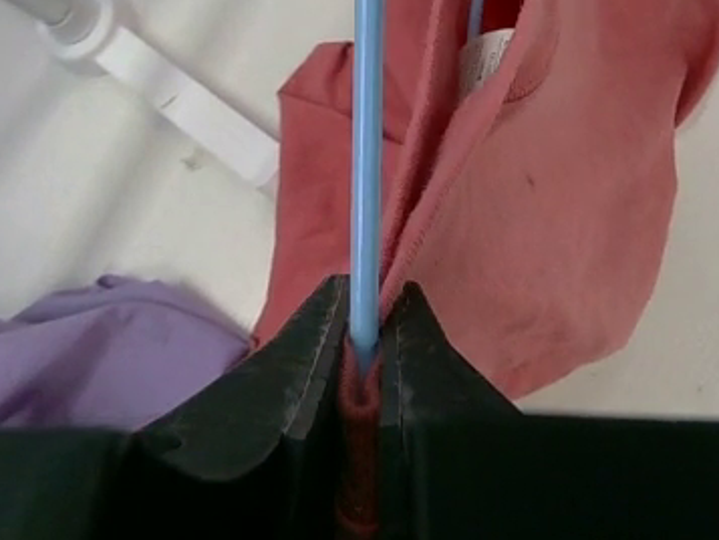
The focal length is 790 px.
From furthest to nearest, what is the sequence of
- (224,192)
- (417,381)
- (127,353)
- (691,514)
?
(224,192), (127,353), (417,381), (691,514)

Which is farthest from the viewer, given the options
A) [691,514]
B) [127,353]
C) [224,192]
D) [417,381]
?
[224,192]

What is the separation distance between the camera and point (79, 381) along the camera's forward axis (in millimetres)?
453

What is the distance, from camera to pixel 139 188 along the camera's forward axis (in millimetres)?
497

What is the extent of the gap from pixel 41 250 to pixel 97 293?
73 millimetres

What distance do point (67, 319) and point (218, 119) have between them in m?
0.14

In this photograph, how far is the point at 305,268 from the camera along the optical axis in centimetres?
43.2

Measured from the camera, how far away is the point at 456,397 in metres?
0.09

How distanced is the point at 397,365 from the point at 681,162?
0.37 meters

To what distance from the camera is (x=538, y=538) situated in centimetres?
3.8

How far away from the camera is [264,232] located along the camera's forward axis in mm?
472

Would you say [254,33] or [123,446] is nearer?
[123,446]

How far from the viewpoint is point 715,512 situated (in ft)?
0.11

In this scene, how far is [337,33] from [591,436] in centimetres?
46.9

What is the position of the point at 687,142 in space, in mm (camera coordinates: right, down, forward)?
(180, -70, 418)

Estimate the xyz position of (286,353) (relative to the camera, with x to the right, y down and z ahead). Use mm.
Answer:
(-9, 11, 106)

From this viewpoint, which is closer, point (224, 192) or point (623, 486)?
point (623, 486)

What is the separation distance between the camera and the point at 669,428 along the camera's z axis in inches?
1.39

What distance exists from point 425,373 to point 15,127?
1.644 ft

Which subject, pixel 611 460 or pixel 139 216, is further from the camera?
pixel 139 216

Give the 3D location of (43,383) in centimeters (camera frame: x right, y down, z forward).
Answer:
(-16.9, 6.0, 43.5)

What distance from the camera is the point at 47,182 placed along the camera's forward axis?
514 mm
